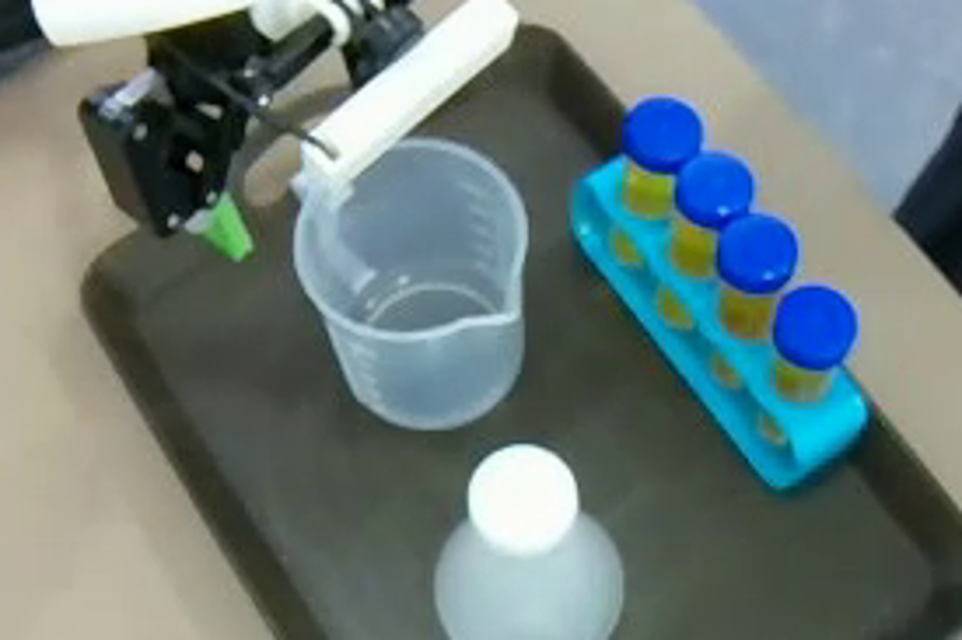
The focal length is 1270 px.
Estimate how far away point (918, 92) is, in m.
1.782
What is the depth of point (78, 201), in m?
0.646
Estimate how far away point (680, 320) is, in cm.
59.8
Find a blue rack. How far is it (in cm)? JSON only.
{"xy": [809, 438], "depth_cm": 54.5}
